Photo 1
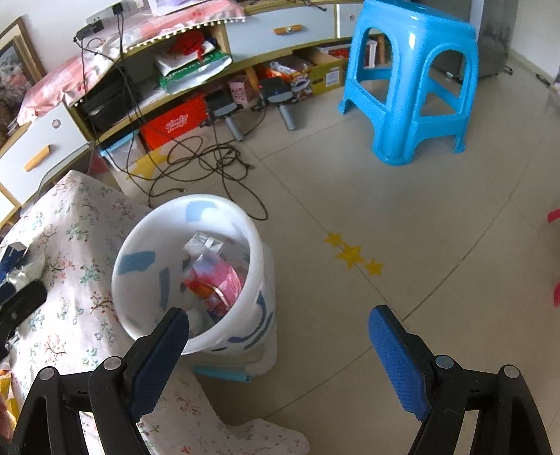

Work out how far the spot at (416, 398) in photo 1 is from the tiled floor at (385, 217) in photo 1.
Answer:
56.3 cm
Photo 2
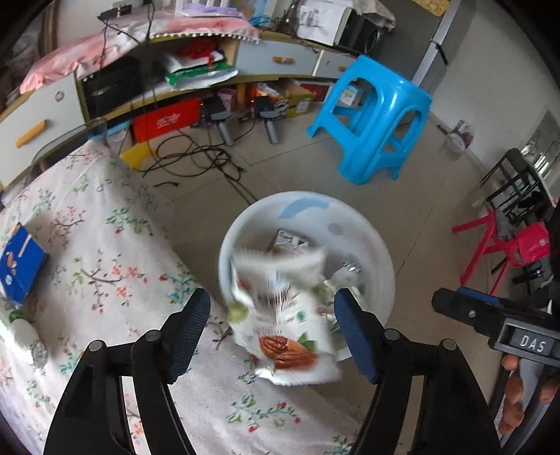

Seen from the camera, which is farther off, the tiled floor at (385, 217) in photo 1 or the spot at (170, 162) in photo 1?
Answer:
The spot at (170, 162) in photo 1
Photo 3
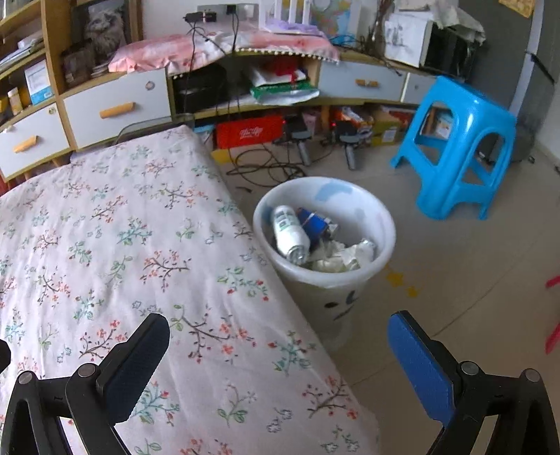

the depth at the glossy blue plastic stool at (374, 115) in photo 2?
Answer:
60.3 cm
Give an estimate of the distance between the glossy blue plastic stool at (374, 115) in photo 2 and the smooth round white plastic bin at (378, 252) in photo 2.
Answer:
60.8 cm
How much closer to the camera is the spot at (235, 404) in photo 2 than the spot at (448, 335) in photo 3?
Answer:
34.6 cm
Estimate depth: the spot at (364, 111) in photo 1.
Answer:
62.5 cm
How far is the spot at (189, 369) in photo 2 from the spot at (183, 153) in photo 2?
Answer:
72.1 cm
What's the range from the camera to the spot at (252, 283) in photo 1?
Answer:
22.0 cm
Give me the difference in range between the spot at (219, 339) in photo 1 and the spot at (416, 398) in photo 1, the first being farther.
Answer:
14.9 cm
